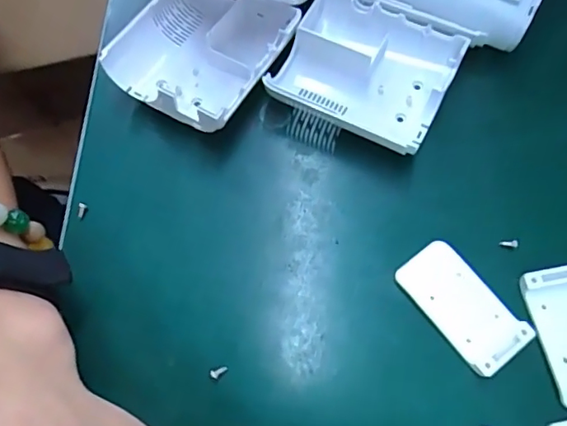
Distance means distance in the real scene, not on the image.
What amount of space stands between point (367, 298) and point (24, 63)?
27.4 cm

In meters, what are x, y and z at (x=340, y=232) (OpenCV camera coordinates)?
(0.026, 0.009, 0.242)

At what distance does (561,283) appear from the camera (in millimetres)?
225

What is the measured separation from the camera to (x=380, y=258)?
0.237 meters

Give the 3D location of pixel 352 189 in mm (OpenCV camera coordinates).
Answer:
(33, -11, 254)

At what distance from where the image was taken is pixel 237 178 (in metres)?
0.260

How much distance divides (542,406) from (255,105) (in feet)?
0.605

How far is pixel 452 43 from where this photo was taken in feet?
0.853

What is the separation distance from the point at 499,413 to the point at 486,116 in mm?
138

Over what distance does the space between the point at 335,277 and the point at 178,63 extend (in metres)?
0.134

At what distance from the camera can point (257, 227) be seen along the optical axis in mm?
249

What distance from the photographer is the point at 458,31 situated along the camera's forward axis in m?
0.257

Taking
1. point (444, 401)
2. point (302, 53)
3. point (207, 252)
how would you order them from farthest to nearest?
point (302, 53) > point (207, 252) > point (444, 401)

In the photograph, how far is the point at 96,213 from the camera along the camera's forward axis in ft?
0.821

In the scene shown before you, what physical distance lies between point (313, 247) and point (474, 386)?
0.088 m

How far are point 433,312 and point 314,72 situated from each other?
137 millimetres

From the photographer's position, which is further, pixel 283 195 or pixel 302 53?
pixel 302 53

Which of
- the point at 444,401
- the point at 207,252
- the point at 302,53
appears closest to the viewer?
the point at 444,401

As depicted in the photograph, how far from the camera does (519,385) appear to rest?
0.212m

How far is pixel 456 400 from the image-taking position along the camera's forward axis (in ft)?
0.696

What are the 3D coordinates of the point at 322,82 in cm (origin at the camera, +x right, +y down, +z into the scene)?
(2.1, -6.9, 28.3)

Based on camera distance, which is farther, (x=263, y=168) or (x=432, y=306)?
(x=263, y=168)

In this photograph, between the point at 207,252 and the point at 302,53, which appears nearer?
the point at 207,252
